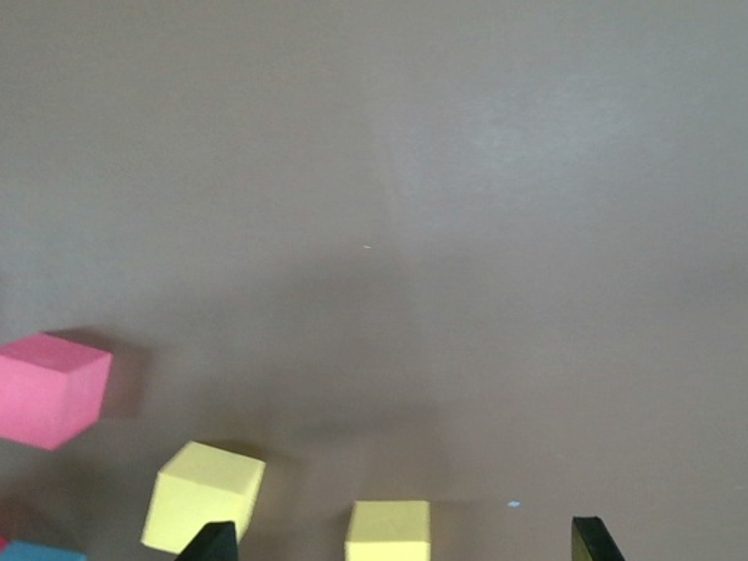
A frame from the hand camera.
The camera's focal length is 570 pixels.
Seen from the wrist camera, the yellow block at pixel (388, 557) is offset from the fingertips by 2.8 centimeters to the left.
The approach-axis offset between the TCP and the yellow block at pixel (388, 557) is 25.0 centimeters.
